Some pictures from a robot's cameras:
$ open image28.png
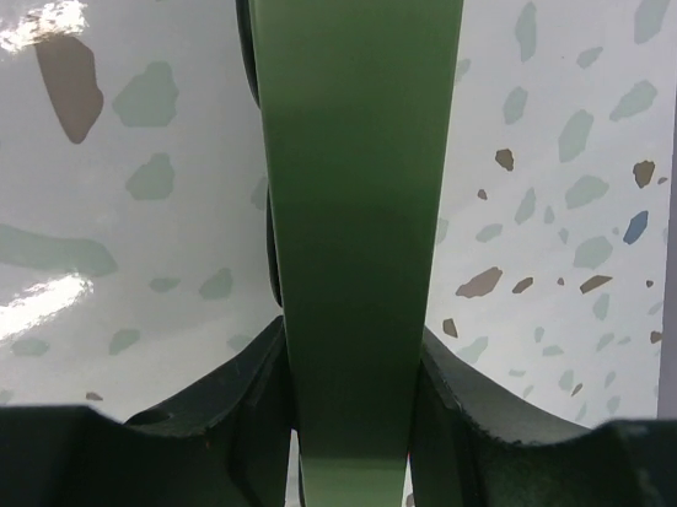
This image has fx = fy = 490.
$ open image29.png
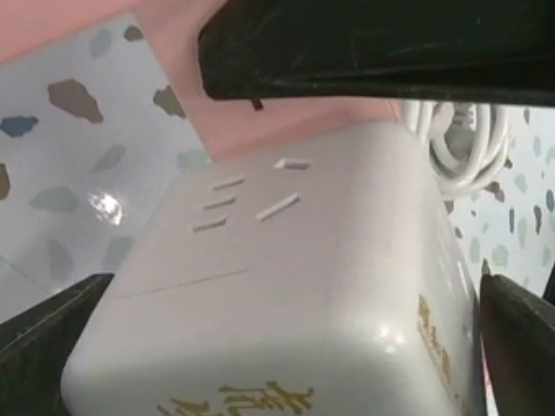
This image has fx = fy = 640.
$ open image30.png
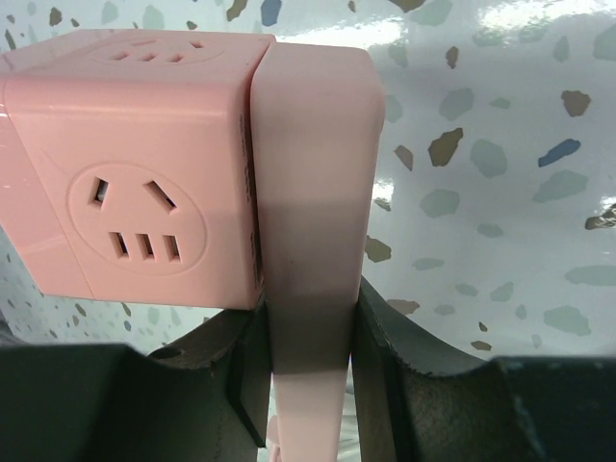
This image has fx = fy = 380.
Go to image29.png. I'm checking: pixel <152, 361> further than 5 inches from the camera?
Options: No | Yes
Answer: No
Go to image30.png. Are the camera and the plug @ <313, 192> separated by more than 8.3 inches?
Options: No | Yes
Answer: No
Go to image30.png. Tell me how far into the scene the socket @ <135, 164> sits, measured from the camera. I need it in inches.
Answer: 3 inches.
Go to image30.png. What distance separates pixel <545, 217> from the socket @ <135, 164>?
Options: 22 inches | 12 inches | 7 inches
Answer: 7 inches
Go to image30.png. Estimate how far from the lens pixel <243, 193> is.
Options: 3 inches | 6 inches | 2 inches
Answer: 3 inches
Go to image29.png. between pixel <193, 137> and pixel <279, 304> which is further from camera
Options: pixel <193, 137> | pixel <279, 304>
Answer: pixel <193, 137>
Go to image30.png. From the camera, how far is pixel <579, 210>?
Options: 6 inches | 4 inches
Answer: 6 inches
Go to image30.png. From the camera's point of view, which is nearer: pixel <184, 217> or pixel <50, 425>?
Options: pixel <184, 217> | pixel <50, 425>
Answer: pixel <50, 425>
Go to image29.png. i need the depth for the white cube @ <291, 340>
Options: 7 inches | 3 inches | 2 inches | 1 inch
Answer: 3 inches
